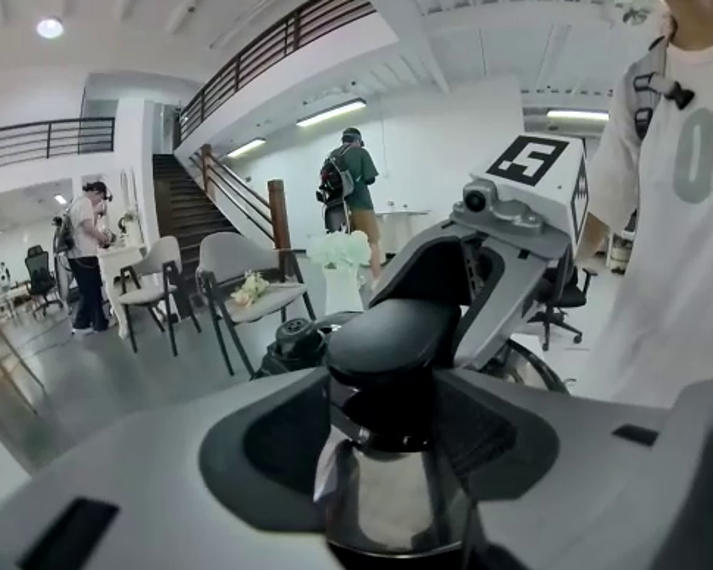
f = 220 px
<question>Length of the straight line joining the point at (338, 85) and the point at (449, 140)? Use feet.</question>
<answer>6ft</answer>
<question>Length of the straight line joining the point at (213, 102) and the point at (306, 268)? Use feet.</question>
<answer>12ft</answer>
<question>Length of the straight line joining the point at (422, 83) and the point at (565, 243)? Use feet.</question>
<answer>12ft</answer>
